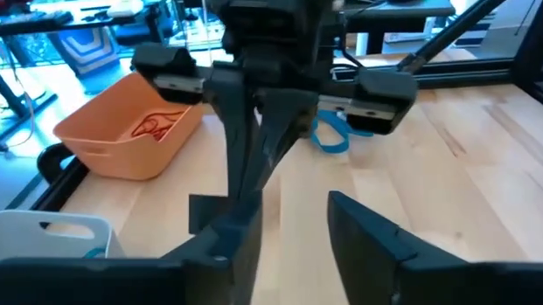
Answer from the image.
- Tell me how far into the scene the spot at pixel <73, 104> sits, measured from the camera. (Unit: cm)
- About 255 cm.
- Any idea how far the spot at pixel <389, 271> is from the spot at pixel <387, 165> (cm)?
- It comes to 33 cm.
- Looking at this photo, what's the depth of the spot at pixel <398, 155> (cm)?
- It's roughly 38 cm from the lens.
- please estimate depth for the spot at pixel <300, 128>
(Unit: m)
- I'd estimate 0.19 m.
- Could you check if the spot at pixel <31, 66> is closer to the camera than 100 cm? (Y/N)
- N
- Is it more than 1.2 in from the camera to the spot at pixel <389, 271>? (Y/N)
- Y
